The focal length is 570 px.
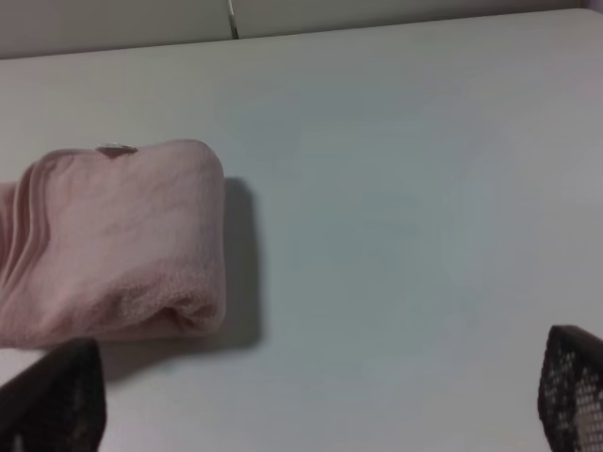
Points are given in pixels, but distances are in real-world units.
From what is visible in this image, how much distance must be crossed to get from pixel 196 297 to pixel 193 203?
0.252 feet

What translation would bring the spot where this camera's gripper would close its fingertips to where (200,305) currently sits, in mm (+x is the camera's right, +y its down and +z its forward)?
(-71, 22, 259)

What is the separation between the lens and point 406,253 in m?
0.449

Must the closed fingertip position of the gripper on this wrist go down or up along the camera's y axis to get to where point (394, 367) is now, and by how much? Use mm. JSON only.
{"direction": "down", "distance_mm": 65}

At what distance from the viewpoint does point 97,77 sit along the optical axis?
0.628 metres

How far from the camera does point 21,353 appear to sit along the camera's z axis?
0.417 metres

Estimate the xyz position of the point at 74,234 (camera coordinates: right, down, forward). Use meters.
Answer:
(-0.164, 0.005, 0.415)

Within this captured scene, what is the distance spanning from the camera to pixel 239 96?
0.592 m

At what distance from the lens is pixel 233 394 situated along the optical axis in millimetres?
387

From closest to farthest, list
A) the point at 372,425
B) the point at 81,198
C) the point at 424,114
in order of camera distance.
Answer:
1. the point at 372,425
2. the point at 81,198
3. the point at 424,114

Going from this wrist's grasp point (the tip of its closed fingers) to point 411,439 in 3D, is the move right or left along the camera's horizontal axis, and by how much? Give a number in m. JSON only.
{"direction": "right", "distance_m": 0.064}

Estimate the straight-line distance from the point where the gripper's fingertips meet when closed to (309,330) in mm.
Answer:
296

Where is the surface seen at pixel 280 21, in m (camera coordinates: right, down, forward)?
(-0.027, -0.233, 0.652)

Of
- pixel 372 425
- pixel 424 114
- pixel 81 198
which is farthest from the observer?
pixel 424 114

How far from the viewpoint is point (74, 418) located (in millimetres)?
110

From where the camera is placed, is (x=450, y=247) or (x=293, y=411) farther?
(x=450, y=247)

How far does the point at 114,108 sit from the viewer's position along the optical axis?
1.944 ft

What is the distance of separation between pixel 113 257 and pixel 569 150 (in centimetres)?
39.1

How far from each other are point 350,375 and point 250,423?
0.239 feet

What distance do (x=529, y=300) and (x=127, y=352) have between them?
28.9cm

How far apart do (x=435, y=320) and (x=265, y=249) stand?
144 mm

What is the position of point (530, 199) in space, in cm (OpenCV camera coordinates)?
(18.7, -2.3, 47.6)

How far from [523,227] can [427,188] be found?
3.26 inches

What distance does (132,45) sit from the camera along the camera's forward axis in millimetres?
669

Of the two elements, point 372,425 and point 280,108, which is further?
point 280,108

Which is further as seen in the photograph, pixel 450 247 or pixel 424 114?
pixel 424 114

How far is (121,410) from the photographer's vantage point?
38.7cm
